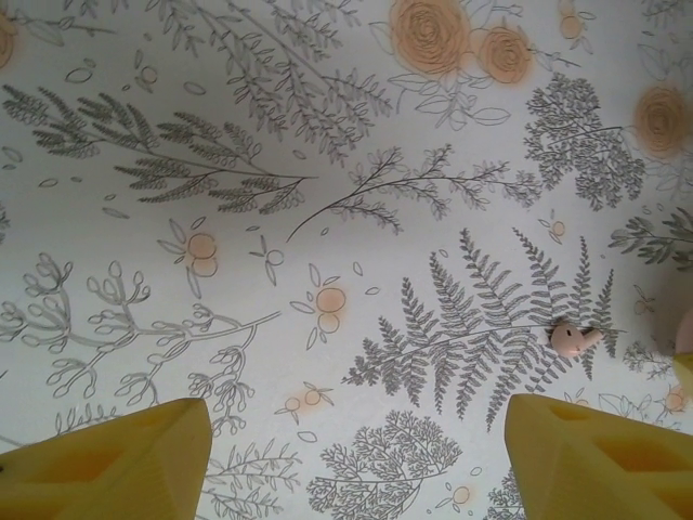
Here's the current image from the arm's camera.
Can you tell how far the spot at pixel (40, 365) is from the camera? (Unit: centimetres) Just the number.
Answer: 15.4
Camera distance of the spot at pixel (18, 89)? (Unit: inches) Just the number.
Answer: 5.8
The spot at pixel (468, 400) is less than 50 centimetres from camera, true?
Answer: yes
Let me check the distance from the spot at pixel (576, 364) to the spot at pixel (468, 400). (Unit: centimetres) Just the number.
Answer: 6.8
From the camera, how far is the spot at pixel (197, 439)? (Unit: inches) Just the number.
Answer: 3.5
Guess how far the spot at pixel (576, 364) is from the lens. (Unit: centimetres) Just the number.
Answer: 22.7
